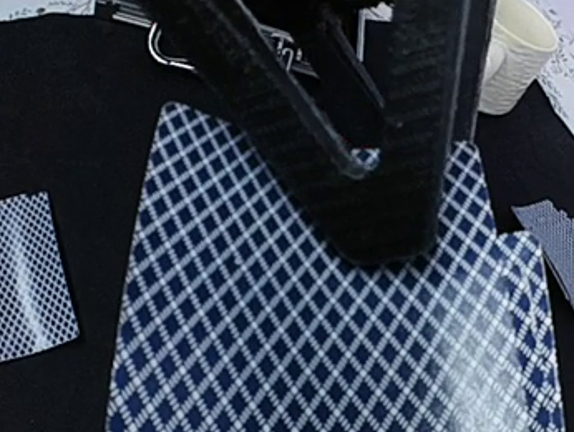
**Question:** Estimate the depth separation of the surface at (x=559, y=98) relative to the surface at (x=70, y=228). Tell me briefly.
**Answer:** Roughly 10.4in farther from the camera.

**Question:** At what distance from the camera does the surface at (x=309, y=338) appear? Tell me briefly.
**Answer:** 3.0in or so.

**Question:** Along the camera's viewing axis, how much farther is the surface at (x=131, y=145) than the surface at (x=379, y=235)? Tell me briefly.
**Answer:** It's 10.1in deeper.

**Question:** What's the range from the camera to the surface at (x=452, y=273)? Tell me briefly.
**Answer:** I'd estimate 3.3in.

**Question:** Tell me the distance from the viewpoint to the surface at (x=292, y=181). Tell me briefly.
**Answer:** Approximately 3.4in.

